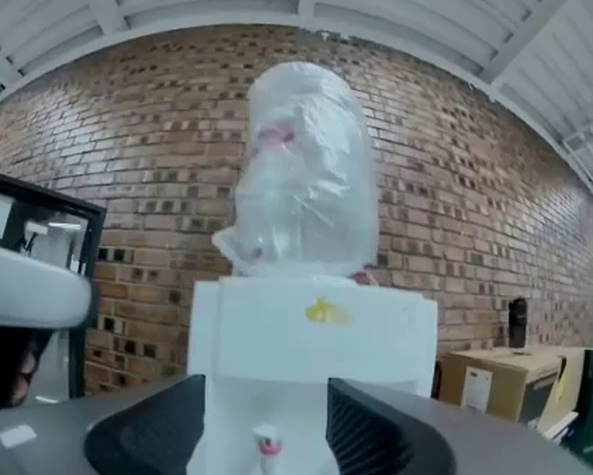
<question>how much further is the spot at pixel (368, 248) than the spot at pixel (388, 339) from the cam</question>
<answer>approx. 0.112 m</answer>
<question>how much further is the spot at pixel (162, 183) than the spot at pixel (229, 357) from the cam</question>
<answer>approx. 0.480 m</answer>
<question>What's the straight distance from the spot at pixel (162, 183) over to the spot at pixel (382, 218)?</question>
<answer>approx. 0.778 m</answer>
